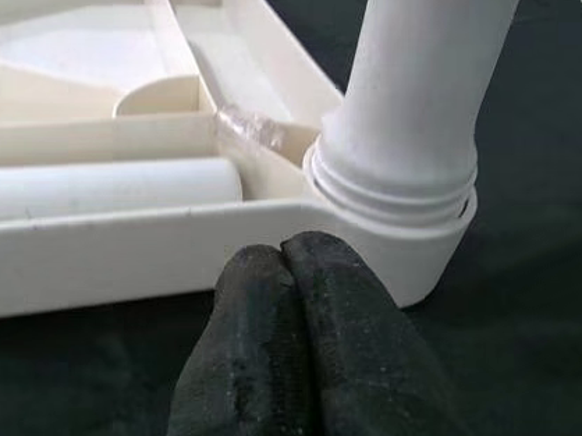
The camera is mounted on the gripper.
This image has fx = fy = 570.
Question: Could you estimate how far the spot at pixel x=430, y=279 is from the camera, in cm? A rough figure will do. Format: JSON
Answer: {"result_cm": 19}

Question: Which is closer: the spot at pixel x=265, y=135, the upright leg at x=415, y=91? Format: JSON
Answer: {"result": "upright leg at x=415, y=91"}

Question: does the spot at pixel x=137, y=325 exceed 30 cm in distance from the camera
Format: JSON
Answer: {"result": false}

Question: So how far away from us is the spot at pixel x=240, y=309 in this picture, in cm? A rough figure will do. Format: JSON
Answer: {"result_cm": 7}

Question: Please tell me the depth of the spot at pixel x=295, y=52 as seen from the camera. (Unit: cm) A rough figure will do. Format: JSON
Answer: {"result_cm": 26}

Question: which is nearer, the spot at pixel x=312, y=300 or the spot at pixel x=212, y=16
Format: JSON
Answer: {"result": "spot at pixel x=312, y=300"}

